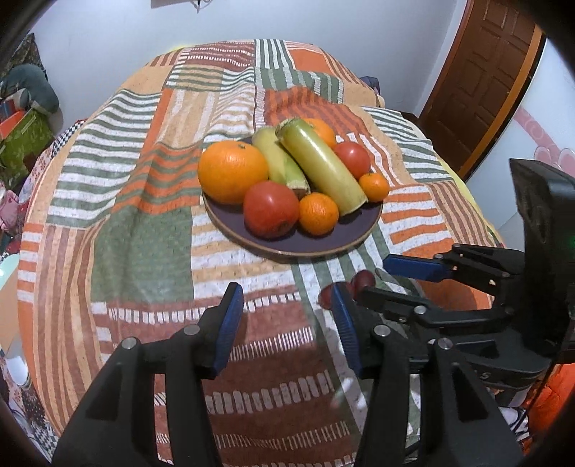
At what distance from the camera does the surface at (x=341, y=383) appear (cm)? Use a full sentence.
Relative to the camera, the surface at (x=341, y=383) sits at a depth of 12.2 centimeters.

Quick one: depth of the surface at (x=171, y=289) (cm)? Use a full sentence.
The surface at (x=171, y=289) has a depth from the camera of 15.9 centimeters.

Measure the surface at (x=231, y=395) to the surface at (x=457, y=228), straight line. [cm] Use a full sentence.
The real-world distance between the surface at (x=231, y=395) and the surface at (x=457, y=228) is approximately 32.9 centimeters.

